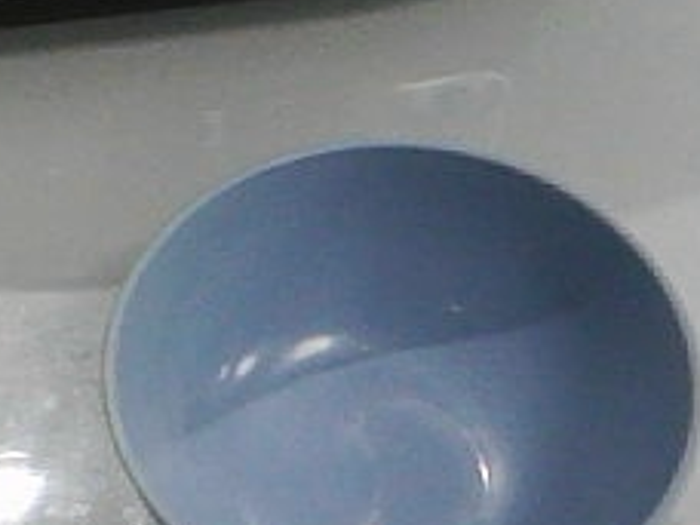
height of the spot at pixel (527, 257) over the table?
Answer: 1.5 inches
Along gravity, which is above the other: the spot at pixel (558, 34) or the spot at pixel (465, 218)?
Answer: The spot at pixel (465, 218)
